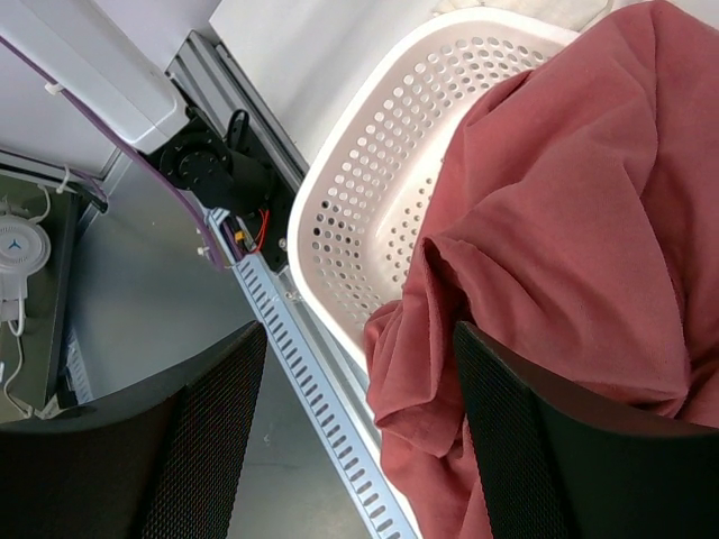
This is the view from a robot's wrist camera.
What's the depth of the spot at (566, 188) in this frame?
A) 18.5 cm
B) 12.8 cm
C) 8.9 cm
A
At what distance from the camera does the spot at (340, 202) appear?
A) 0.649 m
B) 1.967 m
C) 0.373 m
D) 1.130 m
C
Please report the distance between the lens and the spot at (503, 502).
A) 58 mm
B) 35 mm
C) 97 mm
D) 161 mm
C
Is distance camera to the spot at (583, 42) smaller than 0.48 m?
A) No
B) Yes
B
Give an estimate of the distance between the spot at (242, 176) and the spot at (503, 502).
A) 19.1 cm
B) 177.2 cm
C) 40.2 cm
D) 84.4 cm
C
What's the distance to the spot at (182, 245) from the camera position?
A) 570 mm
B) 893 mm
A
